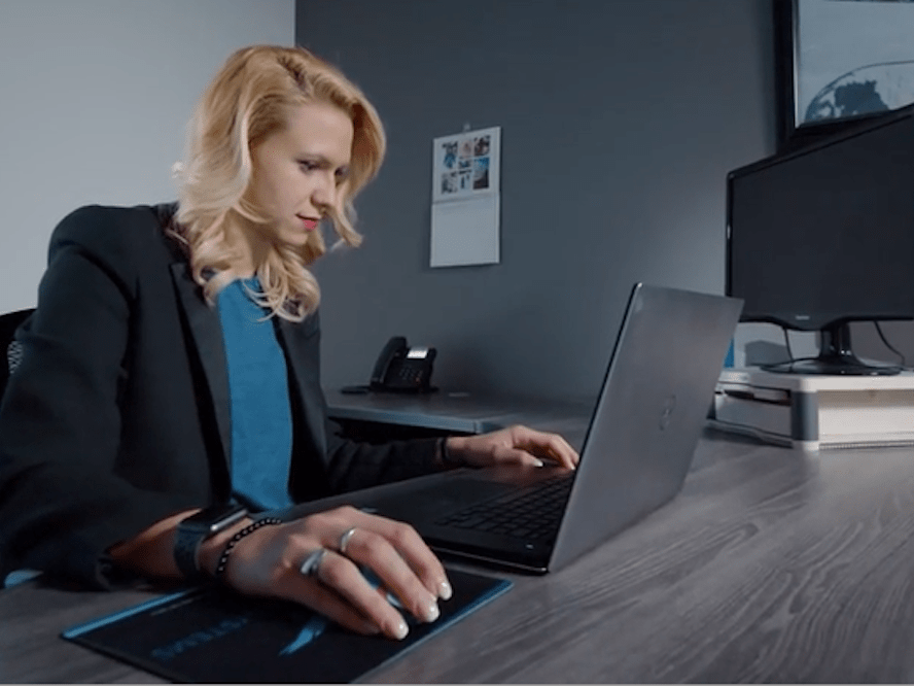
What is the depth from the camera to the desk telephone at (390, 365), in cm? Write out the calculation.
Opposite edges: (341, 390), (434, 389)
Actual span across the view ≈ 26.8 cm
Span in pixels = √((434 - 341)² + (390 - 389)²) = 93 px
Focal length ≈ 750 px
Depth = focal length × actual span / span in pixels = 750 × 26.8 / 93 = 216.1 cm
